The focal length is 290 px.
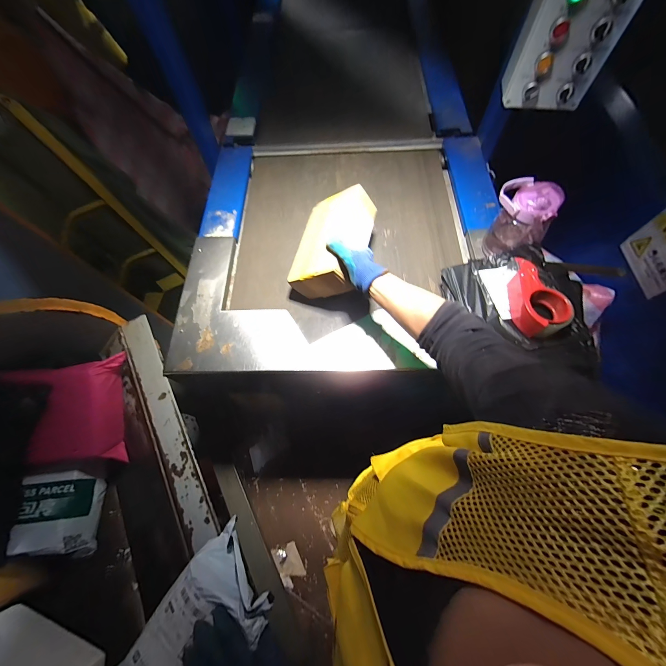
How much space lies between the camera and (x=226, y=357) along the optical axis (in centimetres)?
64.4

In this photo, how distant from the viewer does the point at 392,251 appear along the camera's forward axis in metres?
0.783

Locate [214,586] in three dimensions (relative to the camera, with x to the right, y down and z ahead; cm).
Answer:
(-17.6, 37.7, 42.7)

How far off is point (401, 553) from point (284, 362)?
437 mm

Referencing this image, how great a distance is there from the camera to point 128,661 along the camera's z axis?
0.413 metres

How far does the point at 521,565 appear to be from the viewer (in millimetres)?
178

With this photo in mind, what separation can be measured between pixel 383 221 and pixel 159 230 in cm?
112.5

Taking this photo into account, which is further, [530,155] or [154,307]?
[154,307]

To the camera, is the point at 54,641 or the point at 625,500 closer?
the point at 625,500

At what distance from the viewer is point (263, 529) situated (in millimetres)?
1202

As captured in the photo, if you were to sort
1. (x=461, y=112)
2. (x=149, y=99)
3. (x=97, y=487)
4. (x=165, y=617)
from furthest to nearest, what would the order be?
(x=149, y=99), (x=461, y=112), (x=97, y=487), (x=165, y=617)

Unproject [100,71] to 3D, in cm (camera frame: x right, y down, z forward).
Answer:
(-99.3, -111.7, 122.7)

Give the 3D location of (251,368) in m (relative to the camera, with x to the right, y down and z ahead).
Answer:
(-0.179, 0.078, 0.633)

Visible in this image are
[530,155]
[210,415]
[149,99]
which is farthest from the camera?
[149,99]

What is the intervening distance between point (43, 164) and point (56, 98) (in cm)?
96.8

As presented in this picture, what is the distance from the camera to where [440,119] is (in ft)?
3.104

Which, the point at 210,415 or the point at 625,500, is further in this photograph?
the point at 210,415

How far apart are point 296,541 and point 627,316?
1391 millimetres

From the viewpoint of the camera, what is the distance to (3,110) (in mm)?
876

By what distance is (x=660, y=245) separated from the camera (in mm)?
775

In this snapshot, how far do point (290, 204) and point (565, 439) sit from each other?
861mm

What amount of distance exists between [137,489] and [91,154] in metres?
1.221

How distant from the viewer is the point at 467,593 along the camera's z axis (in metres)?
0.193
